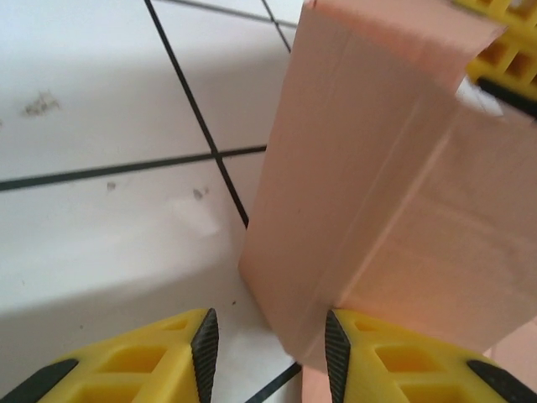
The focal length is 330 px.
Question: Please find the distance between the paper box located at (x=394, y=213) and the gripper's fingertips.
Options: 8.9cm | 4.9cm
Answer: 4.9cm

